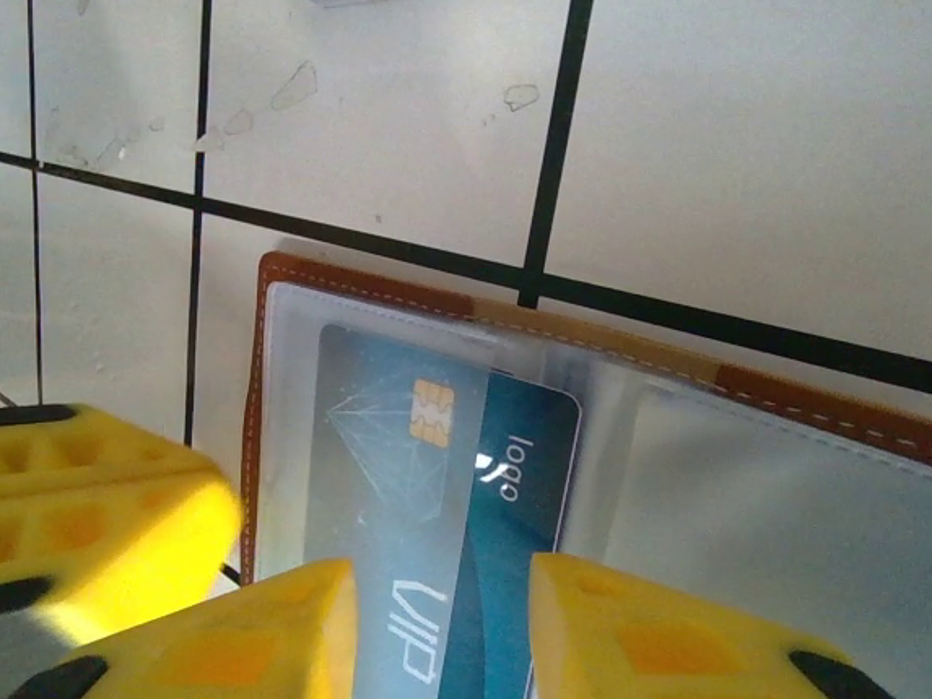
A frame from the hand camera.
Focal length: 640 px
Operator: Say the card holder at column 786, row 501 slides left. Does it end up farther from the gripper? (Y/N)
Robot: N.
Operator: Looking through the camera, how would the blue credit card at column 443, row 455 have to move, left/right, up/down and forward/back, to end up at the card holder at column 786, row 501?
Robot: Right: 4.6 cm, down: 0.2 cm, back: 2.8 cm.
